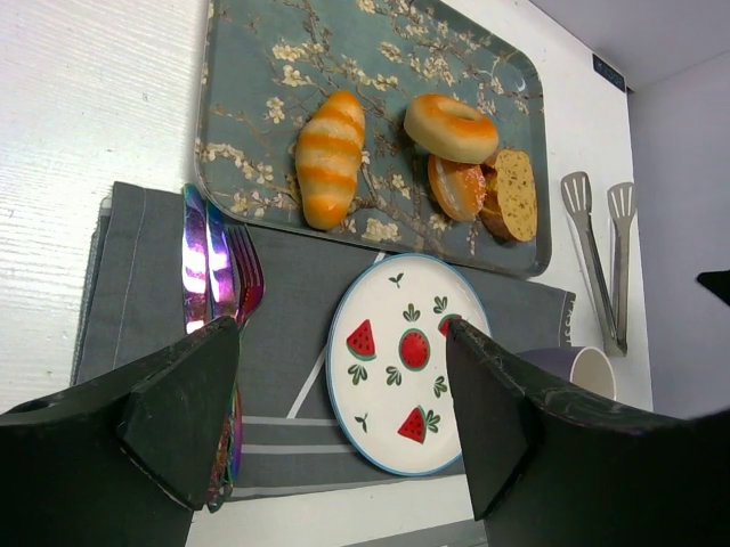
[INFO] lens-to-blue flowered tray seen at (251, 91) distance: 37.9 cm
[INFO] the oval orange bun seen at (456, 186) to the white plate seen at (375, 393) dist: 22.0 cm
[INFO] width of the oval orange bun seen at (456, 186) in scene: 5.9 cm
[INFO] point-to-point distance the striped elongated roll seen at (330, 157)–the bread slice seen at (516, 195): 26.0 cm
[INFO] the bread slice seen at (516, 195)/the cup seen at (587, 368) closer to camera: the cup
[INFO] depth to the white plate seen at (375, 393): 40.3 cm
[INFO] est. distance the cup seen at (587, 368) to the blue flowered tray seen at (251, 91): 41.8 cm
